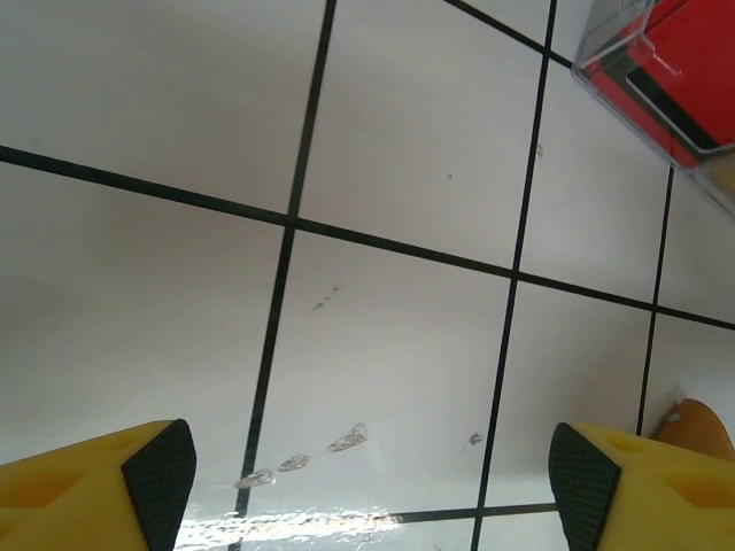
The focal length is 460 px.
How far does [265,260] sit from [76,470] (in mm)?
85

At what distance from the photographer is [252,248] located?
144mm

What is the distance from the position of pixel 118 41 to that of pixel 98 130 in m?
0.03

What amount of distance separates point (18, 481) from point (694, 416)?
28.7 cm

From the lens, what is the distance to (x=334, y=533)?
15.8 centimetres

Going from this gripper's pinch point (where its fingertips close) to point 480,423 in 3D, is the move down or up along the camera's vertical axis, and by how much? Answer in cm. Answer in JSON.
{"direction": "down", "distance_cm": 2.5}

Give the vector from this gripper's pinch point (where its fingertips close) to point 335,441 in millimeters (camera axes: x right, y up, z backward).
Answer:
(-12, -23, -64)

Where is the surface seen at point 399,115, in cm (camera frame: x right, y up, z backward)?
(1.2, 6.0, -16.6)

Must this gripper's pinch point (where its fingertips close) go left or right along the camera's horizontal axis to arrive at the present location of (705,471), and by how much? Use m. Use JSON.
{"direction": "right", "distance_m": 0.051}

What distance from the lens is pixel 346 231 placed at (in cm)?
15.8

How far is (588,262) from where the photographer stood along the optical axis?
21.3 cm

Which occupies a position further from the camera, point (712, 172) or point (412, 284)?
point (712, 172)

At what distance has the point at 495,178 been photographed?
18.7 centimetres

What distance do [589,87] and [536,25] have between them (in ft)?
0.13

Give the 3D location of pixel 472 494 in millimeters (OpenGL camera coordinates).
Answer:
(44, -88, -185)

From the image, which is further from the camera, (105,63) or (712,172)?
(712,172)

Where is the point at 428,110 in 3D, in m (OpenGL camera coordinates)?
(0.024, 0.064, -0.172)

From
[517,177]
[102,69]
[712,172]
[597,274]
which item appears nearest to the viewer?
[102,69]

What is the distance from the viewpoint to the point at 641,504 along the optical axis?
2.53 inches

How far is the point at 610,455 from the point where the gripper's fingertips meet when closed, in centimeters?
4.4

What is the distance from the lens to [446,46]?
0.574 feet

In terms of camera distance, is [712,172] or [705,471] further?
[712,172]

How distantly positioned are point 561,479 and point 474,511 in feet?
0.37

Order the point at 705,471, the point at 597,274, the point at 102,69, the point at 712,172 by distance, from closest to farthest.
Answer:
the point at 705,471 < the point at 102,69 < the point at 597,274 < the point at 712,172

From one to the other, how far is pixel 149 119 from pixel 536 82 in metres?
0.16

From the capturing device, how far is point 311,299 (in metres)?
0.15

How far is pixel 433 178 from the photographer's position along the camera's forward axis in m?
0.17
